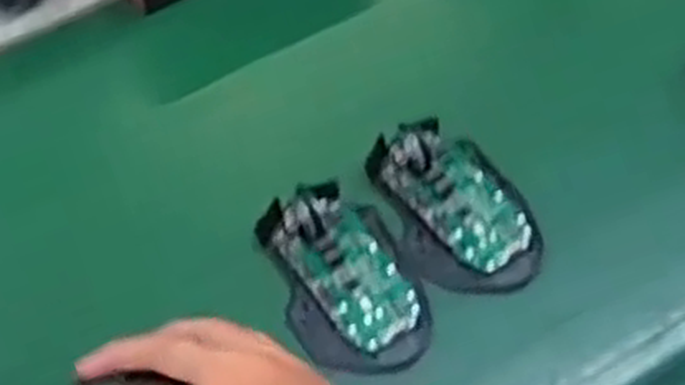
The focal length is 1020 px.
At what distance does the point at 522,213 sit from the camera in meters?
0.578

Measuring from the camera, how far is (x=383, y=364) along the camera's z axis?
20.88 inches

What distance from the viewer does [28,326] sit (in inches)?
23.25

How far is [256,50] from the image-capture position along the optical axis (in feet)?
2.330

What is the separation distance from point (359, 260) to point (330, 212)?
3.2 cm

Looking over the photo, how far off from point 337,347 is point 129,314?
0.140 m

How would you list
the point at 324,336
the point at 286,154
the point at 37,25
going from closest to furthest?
the point at 324,336 → the point at 37,25 → the point at 286,154

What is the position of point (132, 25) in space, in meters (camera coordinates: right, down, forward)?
(-0.138, -0.110, 0.674)

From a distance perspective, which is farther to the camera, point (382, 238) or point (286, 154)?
point (286, 154)

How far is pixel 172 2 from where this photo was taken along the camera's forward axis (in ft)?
2.239

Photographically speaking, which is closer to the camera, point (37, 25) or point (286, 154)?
point (37, 25)

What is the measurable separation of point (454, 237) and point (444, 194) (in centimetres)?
2.9

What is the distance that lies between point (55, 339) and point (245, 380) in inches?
7.24

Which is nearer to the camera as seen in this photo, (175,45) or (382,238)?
(382,238)

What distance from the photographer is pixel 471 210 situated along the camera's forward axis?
0.582 meters

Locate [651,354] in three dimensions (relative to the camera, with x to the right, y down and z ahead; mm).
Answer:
(163, 85, 541)

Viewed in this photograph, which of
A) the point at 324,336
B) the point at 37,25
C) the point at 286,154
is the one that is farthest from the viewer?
the point at 286,154

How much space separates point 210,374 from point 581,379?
0.200 metres

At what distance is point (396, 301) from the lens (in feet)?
1.801

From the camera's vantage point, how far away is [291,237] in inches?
22.28

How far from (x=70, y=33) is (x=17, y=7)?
3.8 cm

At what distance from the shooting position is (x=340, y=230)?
1.878ft

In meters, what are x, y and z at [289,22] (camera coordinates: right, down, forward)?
(-0.037, -0.118, 0.714)
